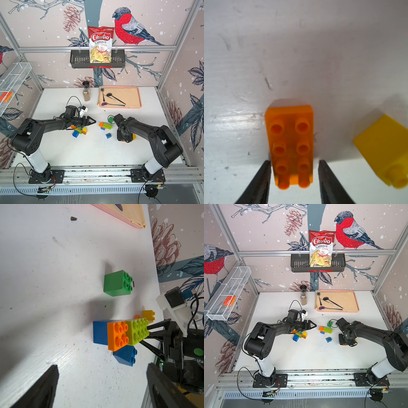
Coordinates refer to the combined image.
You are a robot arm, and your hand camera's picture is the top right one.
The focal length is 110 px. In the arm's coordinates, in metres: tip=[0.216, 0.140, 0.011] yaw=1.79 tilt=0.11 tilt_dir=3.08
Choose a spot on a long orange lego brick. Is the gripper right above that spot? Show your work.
Long orange lego brick: at (290, 141)
Going straight down, the gripper lands at: (294, 166)
Gap right in the picture ≈ -0.004 m
Gap up in the picture ≈ 0.029 m
Picture right, in the arm's axes = (cos(yaw), sin(yaw)) = (cos(1.79), sin(1.79)) = (-0.217, 0.976)
Picture up, in the arm's axes = (-sin(yaw), cos(yaw)) = (-0.976, -0.217)
Move = gap right · picture right + gap up · picture up = -0.004 · (-0.217, 0.976) + 0.029 · (-0.976, -0.217) = (-0.027, -0.010) m
Target = tip + move = (0.216, 0.140) + (-0.027, -0.010) = (0.189, 0.130) m
Distance to move = √((-0.027)² + (-0.010)²) = 0.029 m
Lined up (within 0.02 m)? 0.029 ≥ 0.02, so no
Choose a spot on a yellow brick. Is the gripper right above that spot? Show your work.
Yellow brick: at (391, 150)
Going straight down, the gripper lands at: (294, 166)
Gap right in the picture ≈ 0.059 m
Gap up in the picture ≈ 0.029 m
Picture right, in the arm's axes = (cos(yaw), sin(yaw)) = (cos(1.79), sin(1.79)) = (-0.217, 0.976)
Picture up, in the arm's axes = (-sin(yaw), cos(yaw)) = (-0.976, -0.217)
Move = gap right · picture right + gap up · picture up = 0.059 · (-0.217, 0.976) + 0.029 · (-0.976, -0.217) = (-0.041, 0.051) m
Target = tip + move = (0.216, 0.140) + (-0.041, 0.051) = (0.175, 0.191) m
Distance to move = √((-0.041)² + 0.051²) = 0.065 m
Lined up (within 0.02 m)? 0.065 ≥ 0.02, so no
